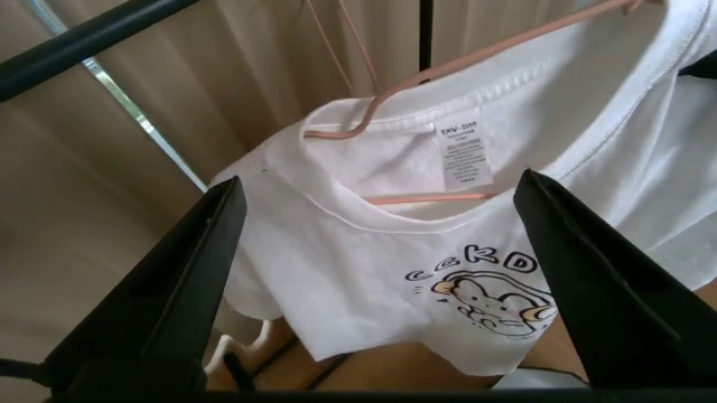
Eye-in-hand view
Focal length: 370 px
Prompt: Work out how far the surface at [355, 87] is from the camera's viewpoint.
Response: 87.1cm.

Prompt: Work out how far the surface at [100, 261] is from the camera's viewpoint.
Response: 68.1cm.

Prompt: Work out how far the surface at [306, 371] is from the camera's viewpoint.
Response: 123.7cm.

